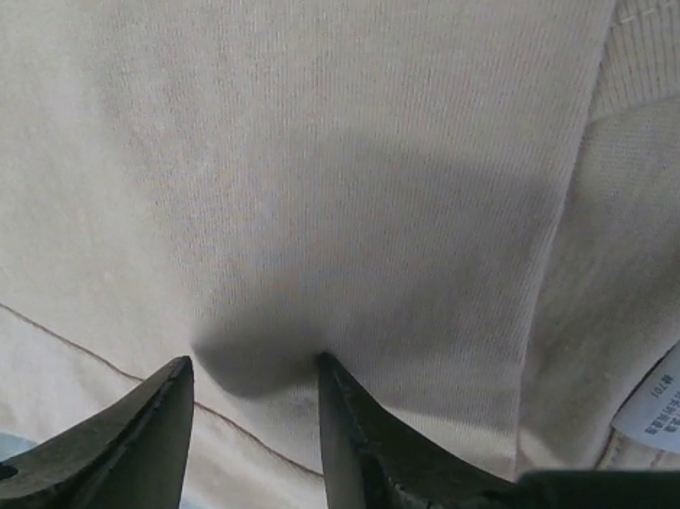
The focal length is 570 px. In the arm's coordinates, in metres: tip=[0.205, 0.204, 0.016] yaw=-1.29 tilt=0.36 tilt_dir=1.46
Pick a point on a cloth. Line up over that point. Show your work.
Cloth: at (84, 169)
Spot straight below the gripper: (263, 354)
Gap right in the picture ~ -0.049 m
Gap up in the picture ~ 0.043 m
Picture right, in the arm's axes = (cos(yaw), sin(yaw)) = (cos(-1.29), sin(-1.29)) = (0.277, -0.961)
Picture up, in the arm's axes = (-sin(yaw), cos(yaw)) = (0.961, 0.277)
Move = gap right * picture right + gap up * picture up = -0.049 * (0.277, -0.961) + 0.043 * (0.961, 0.277) = (0.028, 0.059) m
New position = tip + move = (0.205, 0.204) + (0.028, 0.059) = (0.233, 0.263) m
Length of the move = sqrt(0.028**2 + 0.059**2) = 0.065 m
Already lined up (within 0.02 m)? 0.065 >= 0.02, so no
